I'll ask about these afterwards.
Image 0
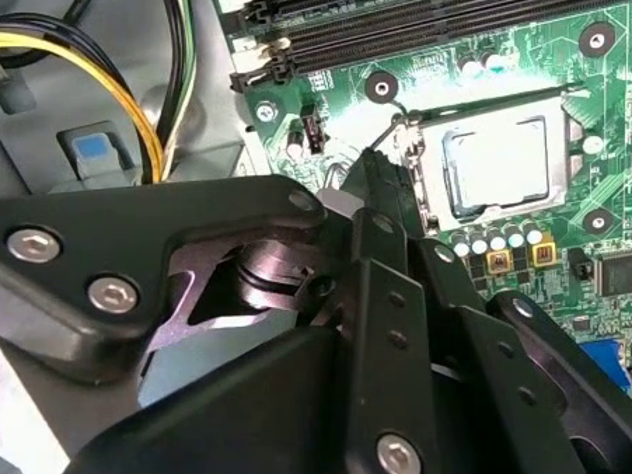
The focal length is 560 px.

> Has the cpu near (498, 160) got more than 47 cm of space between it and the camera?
no
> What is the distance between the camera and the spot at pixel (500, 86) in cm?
19.6 cm
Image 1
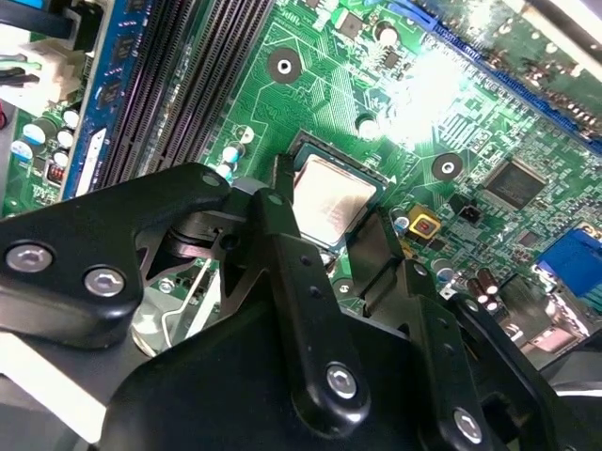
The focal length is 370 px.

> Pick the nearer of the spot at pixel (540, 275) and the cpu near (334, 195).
the cpu near (334, 195)
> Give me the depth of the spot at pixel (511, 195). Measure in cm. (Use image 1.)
15.6 cm
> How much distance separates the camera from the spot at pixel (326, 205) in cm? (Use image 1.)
15.4 cm
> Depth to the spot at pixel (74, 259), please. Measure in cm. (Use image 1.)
6.5 cm
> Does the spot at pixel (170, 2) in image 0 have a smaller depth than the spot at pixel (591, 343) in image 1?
no
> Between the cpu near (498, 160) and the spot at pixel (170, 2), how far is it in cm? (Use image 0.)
13.0 cm
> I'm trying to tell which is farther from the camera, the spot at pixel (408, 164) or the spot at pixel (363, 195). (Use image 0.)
the spot at pixel (408, 164)
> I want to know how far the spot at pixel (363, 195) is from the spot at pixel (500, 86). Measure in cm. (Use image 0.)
8.8 cm
